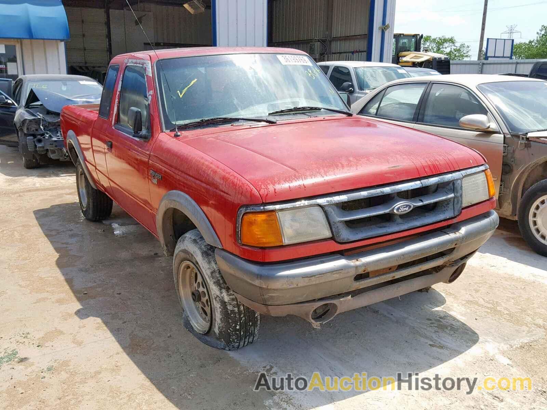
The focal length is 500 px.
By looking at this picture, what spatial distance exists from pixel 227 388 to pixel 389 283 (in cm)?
116

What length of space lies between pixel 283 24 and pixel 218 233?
2438 centimetres

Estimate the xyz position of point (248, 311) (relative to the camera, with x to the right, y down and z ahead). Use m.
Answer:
(-0.16, 0.67, 3.11)

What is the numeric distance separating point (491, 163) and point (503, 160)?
0.38 feet

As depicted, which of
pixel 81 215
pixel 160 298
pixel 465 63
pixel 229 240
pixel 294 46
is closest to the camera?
pixel 229 240

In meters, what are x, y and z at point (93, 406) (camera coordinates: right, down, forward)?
(-1.01, 1.13, 2.77)

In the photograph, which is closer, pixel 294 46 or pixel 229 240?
pixel 229 240

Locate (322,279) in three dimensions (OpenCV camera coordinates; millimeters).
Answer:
(257, 390, 2598)

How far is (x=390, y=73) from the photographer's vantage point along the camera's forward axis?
38.5 feet

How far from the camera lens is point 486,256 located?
4977mm

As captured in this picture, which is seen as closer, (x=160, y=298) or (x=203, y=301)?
(x=203, y=301)

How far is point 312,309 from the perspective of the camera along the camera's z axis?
274 centimetres

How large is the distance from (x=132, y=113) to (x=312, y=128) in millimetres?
1348

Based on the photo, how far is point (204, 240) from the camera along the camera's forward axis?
3049mm

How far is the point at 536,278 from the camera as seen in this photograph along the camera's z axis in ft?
14.4

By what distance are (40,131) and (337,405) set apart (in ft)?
26.4

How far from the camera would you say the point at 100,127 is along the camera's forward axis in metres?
4.82

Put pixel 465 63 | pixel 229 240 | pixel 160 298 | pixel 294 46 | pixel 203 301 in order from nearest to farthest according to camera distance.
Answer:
1. pixel 229 240
2. pixel 203 301
3. pixel 160 298
4. pixel 294 46
5. pixel 465 63

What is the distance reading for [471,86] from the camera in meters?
5.42

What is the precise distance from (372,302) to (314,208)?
0.76 meters

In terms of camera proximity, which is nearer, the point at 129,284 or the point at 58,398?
the point at 58,398

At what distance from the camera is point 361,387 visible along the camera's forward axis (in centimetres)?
291

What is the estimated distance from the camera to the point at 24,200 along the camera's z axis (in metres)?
7.28
